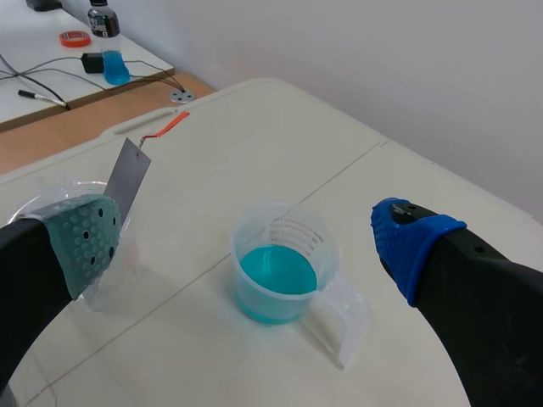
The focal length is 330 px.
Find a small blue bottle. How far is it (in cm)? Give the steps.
Location: (112, 63)
Opposite edges: (98, 44), (120, 38)
Size in pixels = √((120 - 98)² + (44 - 38)²) = 23 px
Actual size ≈ 6.1 cm
Distance = focal length × actual size / size in pixels = 330 × 6.1 / 23 = 87.5 cm
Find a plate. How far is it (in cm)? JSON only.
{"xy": [126, 179], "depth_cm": 27.7}
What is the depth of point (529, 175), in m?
0.55
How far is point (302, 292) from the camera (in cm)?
31.2
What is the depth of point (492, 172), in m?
0.59
